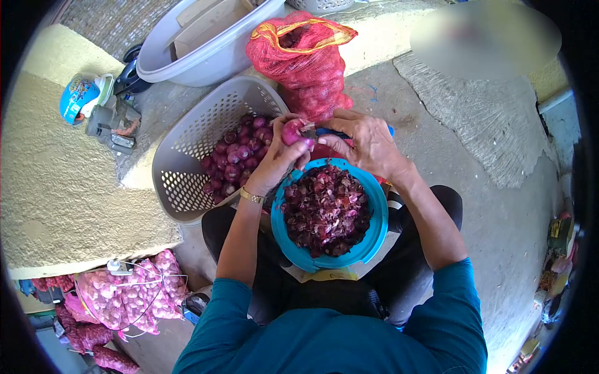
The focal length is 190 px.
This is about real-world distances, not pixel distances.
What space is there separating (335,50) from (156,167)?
64.1cm

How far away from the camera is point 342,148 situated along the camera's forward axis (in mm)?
273

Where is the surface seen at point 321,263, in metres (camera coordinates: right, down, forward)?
(0.106, 0.273, 0.654)

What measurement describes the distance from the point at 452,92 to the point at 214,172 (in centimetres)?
127.6

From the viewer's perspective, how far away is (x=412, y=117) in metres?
0.756

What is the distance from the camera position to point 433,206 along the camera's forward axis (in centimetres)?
22.9

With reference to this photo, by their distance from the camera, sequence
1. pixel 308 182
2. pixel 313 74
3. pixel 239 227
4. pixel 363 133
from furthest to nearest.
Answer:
pixel 308 182 > pixel 313 74 > pixel 239 227 > pixel 363 133

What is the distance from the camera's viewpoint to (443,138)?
717 millimetres

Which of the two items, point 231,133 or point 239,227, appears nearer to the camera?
point 239,227

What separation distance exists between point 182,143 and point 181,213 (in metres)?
0.242

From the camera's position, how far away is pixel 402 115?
0.762m

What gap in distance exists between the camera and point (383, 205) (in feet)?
1.945

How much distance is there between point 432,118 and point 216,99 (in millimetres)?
956

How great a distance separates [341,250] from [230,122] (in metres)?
0.634

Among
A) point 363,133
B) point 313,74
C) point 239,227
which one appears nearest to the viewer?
point 363,133

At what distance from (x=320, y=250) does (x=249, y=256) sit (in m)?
0.418

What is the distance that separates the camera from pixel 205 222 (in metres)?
0.407

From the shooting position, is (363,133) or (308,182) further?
(308,182)

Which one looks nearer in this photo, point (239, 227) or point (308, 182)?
point (239, 227)

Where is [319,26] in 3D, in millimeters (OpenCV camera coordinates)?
(66, -394, 347)

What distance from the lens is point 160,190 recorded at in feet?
1.604

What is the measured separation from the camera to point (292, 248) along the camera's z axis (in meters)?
0.671

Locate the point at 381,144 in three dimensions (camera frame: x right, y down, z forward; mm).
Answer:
(123, -60, 243)
